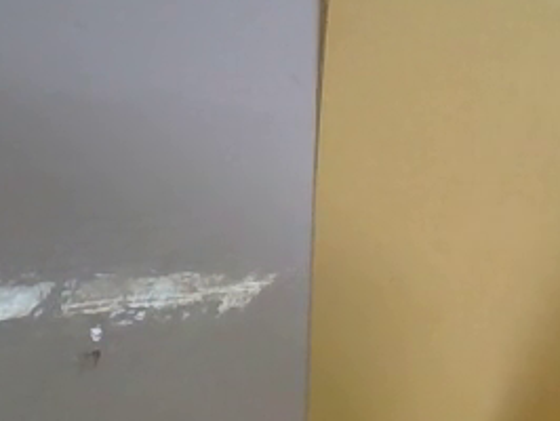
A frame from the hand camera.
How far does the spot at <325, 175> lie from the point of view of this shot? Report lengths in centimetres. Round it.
Approximately 8 centimetres
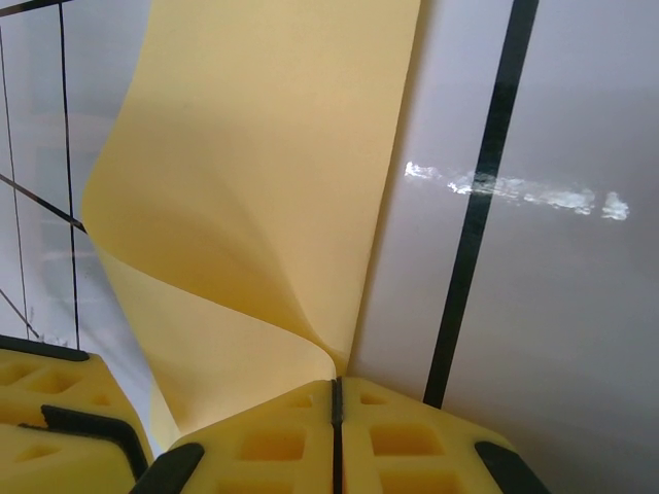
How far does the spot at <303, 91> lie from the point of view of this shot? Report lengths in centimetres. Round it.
Approximately 9 centimetres
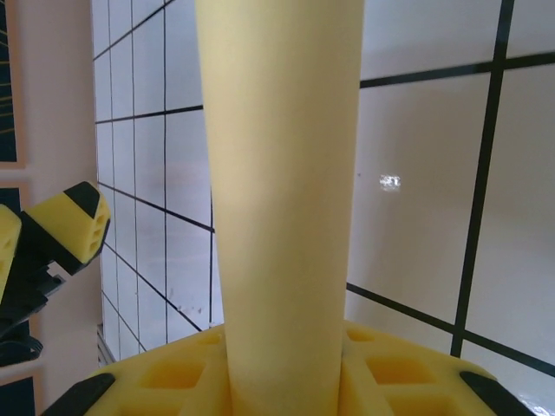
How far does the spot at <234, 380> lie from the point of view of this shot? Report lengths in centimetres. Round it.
Approximately 7 centimetres
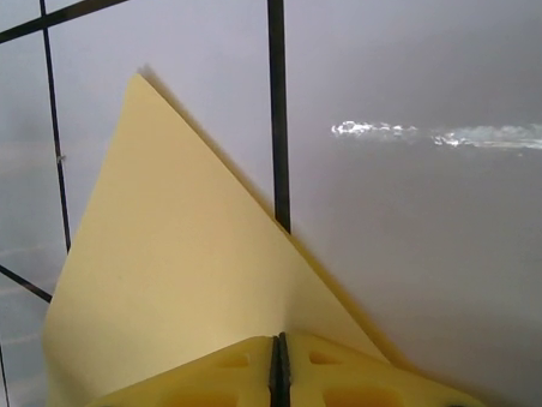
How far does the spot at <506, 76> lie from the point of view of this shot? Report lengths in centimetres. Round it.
Approximately 6 centimetres
